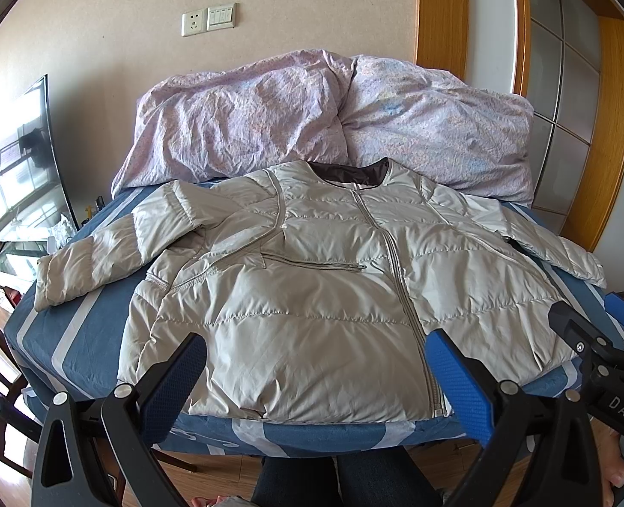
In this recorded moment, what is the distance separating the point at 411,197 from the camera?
512mm

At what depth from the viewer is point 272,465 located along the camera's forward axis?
1.058ft

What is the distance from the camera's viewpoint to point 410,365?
0.201 m

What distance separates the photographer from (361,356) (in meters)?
0.198

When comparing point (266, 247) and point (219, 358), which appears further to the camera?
point (266, 247)

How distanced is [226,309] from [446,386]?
204 millimetres

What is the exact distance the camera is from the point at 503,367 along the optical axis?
0.185m

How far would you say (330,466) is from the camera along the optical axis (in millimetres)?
346

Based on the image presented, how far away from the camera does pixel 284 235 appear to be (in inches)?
13.22

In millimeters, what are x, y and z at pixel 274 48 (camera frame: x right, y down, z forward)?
(-107, -567, 563)

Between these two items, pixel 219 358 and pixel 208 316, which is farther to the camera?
pixel 208 316

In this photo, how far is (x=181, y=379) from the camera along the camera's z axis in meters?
0.081

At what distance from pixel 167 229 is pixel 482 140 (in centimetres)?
70.9

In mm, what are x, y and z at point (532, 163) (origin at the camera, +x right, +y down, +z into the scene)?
(1120, -468, 937)

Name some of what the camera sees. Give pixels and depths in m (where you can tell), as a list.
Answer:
- bed (64,339)
- jacket (317,305): 0.245 m
- dark collar (347,174): 0.564 m

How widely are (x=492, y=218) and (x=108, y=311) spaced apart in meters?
0.646

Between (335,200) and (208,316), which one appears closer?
(208,316)

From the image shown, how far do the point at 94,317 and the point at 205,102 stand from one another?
0.538m
